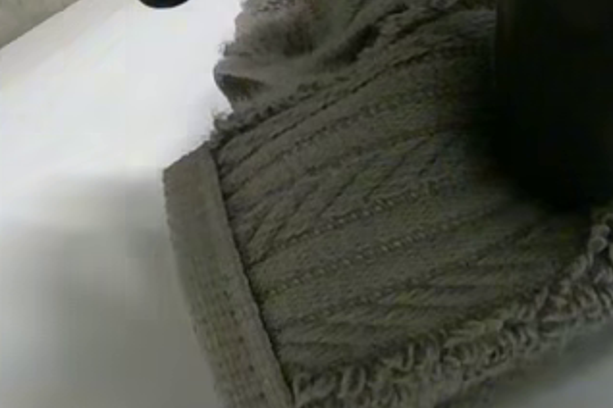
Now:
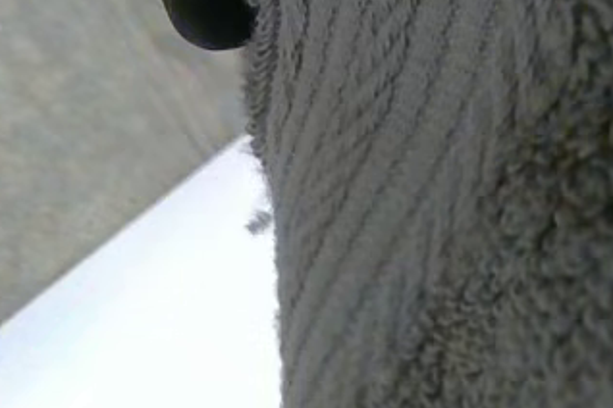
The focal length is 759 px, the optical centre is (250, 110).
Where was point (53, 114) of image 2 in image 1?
out of view
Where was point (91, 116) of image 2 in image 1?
out of view
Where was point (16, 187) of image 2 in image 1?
out of view
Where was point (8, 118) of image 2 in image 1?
out of view
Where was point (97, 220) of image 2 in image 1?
out of view
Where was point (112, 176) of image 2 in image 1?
out of view
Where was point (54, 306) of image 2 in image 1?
out of view
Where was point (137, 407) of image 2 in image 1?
out of view
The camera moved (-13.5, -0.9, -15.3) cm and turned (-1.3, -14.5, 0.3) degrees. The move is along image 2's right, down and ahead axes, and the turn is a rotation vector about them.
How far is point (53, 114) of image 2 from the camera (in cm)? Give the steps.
Match in image 1: out of view, so can't triangulate
Depth by eye ≈ 65.3 cm
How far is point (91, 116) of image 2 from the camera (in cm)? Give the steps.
Match in image 1: out of view, so can't triangulate
Depth by eye ≈ 66.8 cm
